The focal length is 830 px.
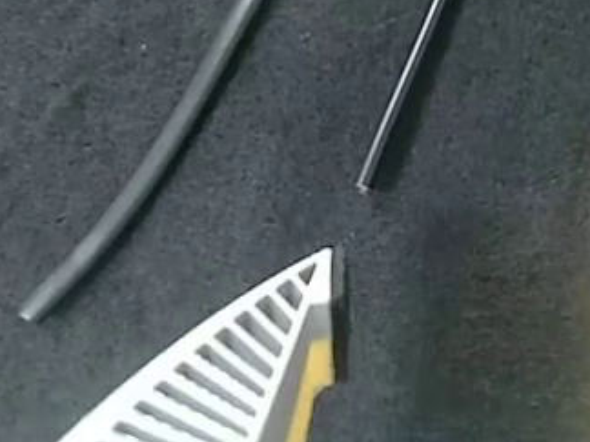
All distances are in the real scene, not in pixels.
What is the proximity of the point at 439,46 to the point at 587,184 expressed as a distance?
0.034m

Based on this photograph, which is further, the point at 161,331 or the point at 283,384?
the point at 161,331

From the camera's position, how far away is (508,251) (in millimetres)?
139

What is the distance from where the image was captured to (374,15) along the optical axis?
0.458 ft

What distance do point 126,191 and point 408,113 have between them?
0.167 ft

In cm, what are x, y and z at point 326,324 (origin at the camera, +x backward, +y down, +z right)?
(-11.3, 1.4, 0.4)

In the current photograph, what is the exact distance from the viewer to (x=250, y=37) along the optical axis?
0.144 metres

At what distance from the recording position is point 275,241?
14.6 cm

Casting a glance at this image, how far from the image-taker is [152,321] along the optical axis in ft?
0.497

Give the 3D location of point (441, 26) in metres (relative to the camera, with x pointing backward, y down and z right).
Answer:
(-0.138, -0.033, 0.025)

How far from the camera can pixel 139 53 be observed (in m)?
0.148

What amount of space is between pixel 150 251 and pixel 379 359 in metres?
0.044

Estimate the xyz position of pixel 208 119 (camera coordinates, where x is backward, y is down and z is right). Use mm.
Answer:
(-147, -18, -15)

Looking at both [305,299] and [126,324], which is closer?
[305,299]

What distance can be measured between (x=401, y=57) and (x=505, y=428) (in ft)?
0.214

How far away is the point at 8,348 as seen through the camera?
15.7 centimetres

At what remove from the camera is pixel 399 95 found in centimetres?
13.8

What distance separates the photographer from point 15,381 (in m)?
0.157

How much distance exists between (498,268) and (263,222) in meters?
0.041

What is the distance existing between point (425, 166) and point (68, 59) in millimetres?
66

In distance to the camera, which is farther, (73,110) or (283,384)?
(73,110)
